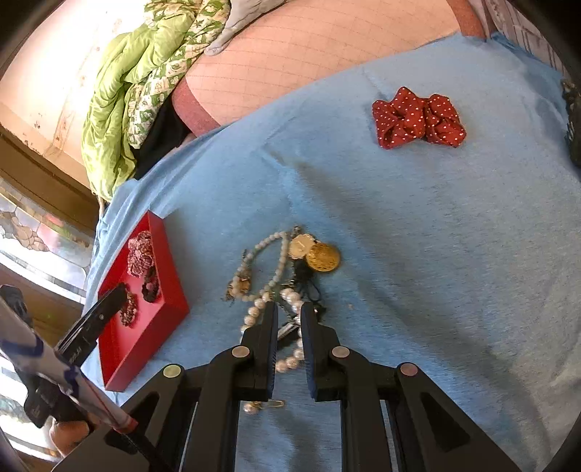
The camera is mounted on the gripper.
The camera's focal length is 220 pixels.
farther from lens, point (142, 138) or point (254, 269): Point (142, 138).
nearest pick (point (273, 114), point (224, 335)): Point (224, 335).
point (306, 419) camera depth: 123 mm.
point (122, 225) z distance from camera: 467 mm.
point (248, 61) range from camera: 329 mm.
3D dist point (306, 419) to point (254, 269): 138 mm.
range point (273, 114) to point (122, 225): 462 mm.
